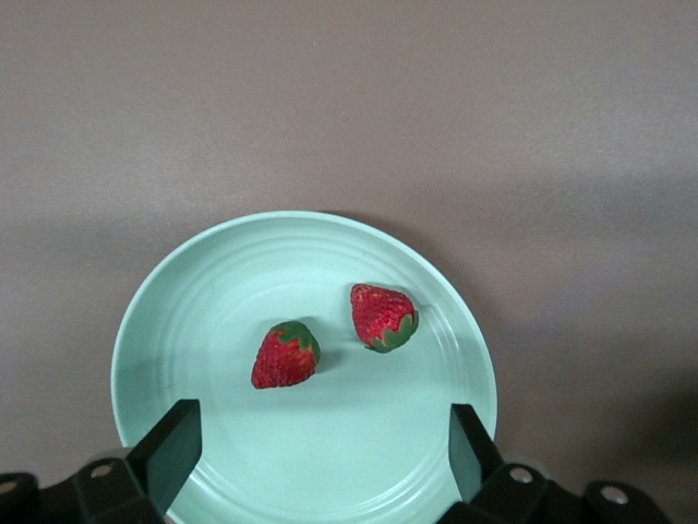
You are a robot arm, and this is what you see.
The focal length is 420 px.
Taking depth into account, what's the distance between point column 264, row 34 and point column 244, row 379 in cm?
18.2 cm
Would you say point column 97, row 183 sits under 49 cm away from the camera?
yep
Camera distance of point column 264, row 34 in cm?
20.9 cm
What distance is point column 34, row 294 from the camera at in cm?
24.6 cm
What's the camera depth reading for point column 244, row 379 in cm?
23.8 cm
